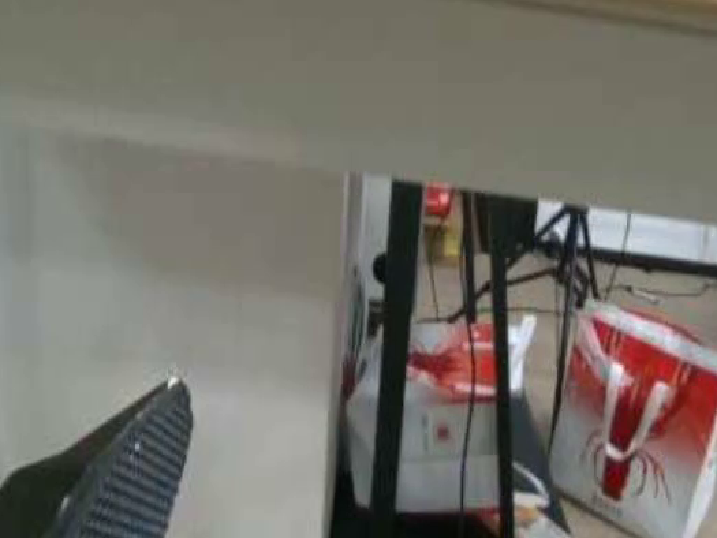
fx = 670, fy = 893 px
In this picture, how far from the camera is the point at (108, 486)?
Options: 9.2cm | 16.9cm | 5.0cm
9.2cm
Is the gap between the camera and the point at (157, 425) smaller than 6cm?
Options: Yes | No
No
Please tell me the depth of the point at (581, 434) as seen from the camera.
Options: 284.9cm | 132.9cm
132.9cm
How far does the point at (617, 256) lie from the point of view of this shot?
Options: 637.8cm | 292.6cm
292.6cm
